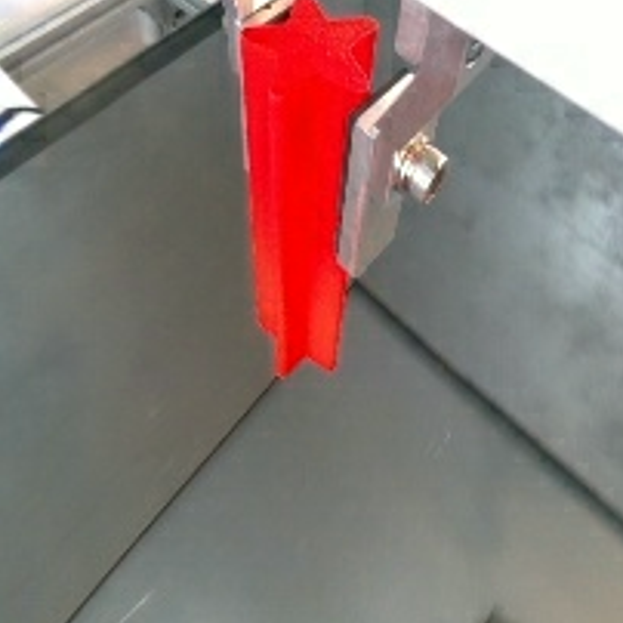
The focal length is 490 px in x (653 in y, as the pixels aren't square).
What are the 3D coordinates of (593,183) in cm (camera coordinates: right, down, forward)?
(21.5, -7.4, 37.7)

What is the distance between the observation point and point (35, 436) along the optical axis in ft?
1.01

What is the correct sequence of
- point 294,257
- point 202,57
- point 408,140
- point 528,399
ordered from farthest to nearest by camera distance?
point 528,399
point 202,57
point 294,257
point 408,140

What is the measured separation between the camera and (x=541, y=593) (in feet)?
1.17

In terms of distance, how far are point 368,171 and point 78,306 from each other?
0.903 ft

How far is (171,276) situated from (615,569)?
366mm

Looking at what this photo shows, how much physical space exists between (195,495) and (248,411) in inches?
2.63

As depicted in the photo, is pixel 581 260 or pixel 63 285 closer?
pixel 63 285

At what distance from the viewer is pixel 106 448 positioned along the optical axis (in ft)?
1.10

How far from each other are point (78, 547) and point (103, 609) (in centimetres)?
3.9

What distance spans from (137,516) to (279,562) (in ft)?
0.35

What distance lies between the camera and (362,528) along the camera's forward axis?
372 millimetres

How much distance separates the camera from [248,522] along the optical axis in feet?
1.21

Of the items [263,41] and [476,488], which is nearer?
[263,41]

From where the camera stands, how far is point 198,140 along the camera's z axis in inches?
14.53

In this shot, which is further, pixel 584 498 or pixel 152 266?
pixel 584 498

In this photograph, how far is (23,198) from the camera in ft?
0.98

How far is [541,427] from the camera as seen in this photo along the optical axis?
0.40 meters

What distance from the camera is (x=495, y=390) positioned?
412 millimetres

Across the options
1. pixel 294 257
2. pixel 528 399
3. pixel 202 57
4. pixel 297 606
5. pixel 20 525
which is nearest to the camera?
pixel 294 257

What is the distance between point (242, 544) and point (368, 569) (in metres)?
0.09

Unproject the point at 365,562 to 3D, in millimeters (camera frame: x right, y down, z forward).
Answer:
(39, 139, 361)

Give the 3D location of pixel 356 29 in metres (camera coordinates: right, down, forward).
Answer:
(0.012, -0.056, 0.126)
